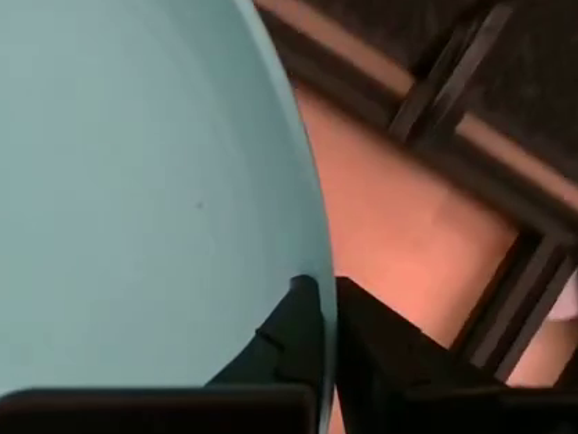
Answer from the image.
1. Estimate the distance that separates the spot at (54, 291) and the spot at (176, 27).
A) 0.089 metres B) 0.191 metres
A) 0.089 metres
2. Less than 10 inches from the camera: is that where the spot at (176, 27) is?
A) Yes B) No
A) Yes
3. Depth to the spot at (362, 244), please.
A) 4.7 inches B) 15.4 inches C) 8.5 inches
C) 8.5 inches
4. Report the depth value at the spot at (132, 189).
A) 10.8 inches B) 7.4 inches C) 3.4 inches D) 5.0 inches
D) 5.0 inches
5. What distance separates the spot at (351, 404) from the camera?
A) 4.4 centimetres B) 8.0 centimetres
B) 8.0 centimetres
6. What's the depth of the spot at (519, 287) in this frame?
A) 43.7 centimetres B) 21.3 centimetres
B) 21.3 centimetres
